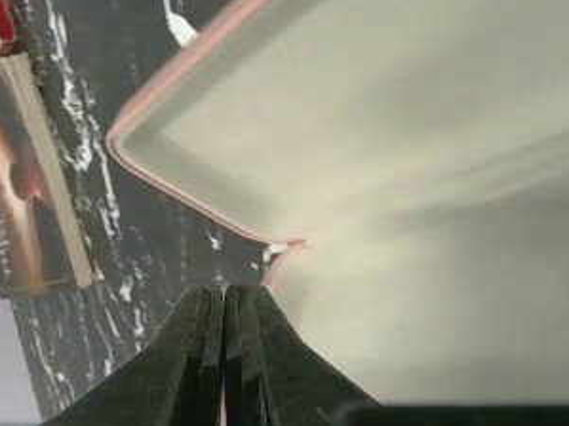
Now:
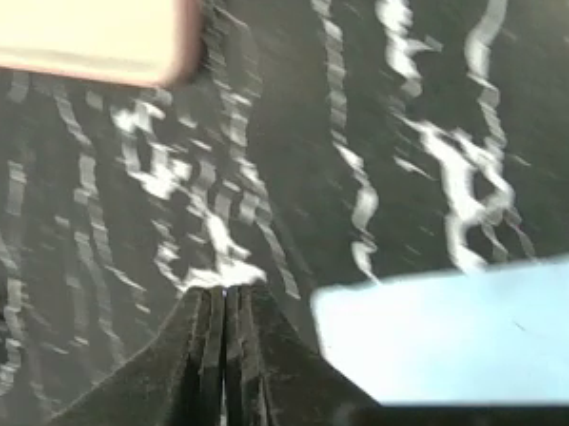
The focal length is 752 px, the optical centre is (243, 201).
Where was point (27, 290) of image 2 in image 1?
out of view
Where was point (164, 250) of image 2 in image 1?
out of view
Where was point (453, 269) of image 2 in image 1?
out of view
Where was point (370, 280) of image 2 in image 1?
out of view
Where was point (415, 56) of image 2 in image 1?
out of view
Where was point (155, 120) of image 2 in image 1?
out of view
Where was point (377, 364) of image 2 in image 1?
out of view
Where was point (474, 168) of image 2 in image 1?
out of view
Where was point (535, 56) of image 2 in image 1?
out of view
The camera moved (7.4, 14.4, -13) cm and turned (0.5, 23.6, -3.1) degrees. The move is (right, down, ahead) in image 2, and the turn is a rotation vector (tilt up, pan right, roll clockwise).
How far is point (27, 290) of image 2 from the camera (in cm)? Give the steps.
In image 1: out of view, so can't triangulate
Depth by eye ≈ 38.1 cm
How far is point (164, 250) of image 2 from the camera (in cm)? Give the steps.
In image 1: out of view, so can't triangulate
Depth by eye ≈ 32.4 cm
